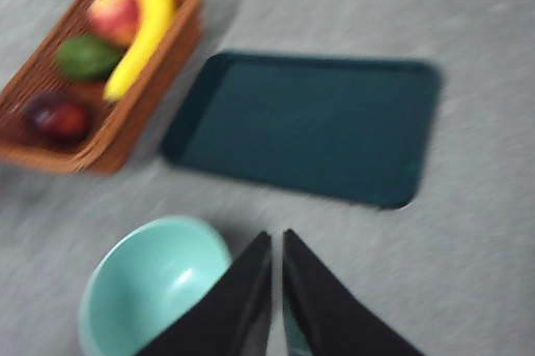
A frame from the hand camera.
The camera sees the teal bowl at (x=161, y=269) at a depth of 39.1 centimetres.
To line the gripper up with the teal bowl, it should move 9.5 centimetres left and 17.5 centimetres down.
